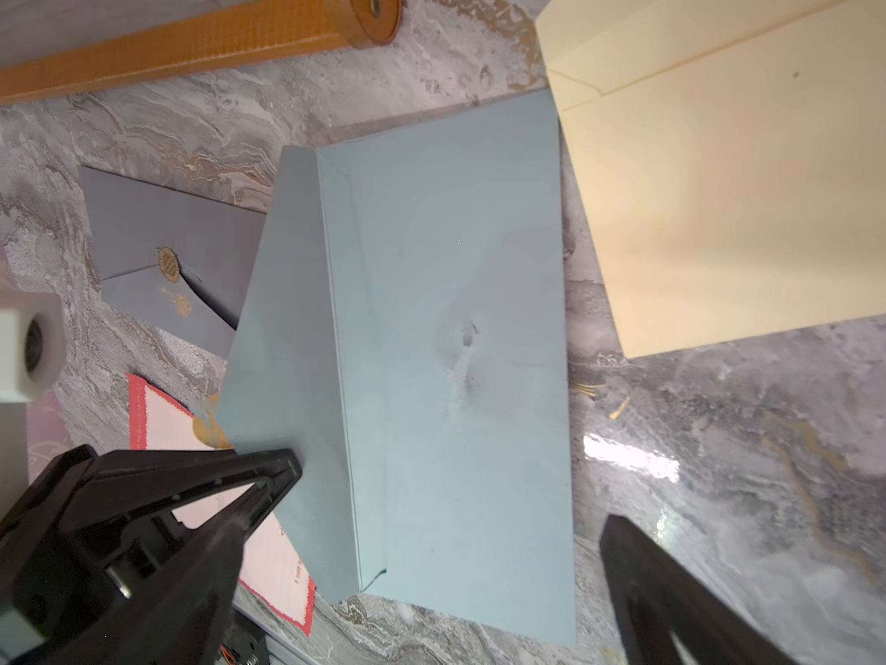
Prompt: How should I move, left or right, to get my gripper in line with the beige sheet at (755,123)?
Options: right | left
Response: right

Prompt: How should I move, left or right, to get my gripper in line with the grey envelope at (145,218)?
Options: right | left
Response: left

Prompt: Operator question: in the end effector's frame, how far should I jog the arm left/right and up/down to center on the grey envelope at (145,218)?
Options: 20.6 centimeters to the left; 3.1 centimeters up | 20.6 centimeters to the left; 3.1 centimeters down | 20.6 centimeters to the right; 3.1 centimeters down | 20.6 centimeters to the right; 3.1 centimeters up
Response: 20.6 centimeters to the left; 3.1 centimeters up

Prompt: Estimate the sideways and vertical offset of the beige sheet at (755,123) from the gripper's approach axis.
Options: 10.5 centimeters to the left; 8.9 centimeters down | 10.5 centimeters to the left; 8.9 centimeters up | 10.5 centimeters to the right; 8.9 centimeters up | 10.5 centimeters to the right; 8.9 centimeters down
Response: 10.5 centimeters to the right; 8.9 centimeters up

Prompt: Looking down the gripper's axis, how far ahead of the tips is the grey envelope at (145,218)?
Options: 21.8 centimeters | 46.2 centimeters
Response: 21.8 centimeters

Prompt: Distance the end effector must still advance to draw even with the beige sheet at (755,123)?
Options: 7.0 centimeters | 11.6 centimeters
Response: 7.0 centimeters

